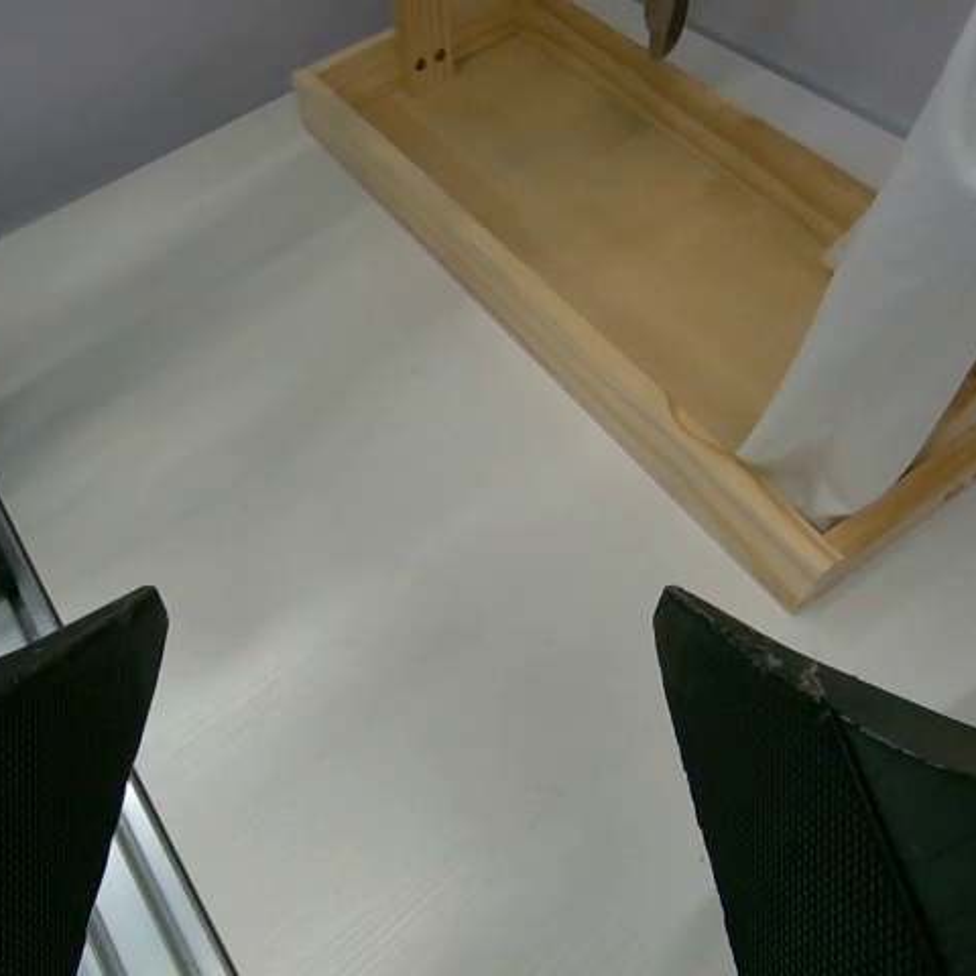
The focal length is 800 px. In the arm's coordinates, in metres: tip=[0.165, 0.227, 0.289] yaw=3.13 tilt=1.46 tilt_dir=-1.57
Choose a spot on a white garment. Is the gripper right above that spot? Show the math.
White garment: at (966, 214)
Going straight down, the gripper lands at: (466, 860)
Error right in the image ≈ 0.160 m
Error up in the image ≈ 0.128 m
Image right, in the arm's axes = (cos(yaw), sin(yaw)) = (cos(3.13), sin(3.13)) = (-1.000, 0.012)
Image up, in the arm's axes = (-sin(yaw), cos(yaw)) = (-0.012, -1.000)
Move = error right × image right + error up × image up = 0.160 × (-1.000, 0.012) + 0.128 × (-0.012, -1.000) = (-0.162, -0.126) m
New position = tip + move = (0.165, 0.227) + (-0.162, -0.126) = (0.003, 0.101) m
Length of the move = √((-0.162)² + (-0.126)²) = 0.205 m
Lined up (within 0.02 m)? 0.205 ≥ 0.02, so no
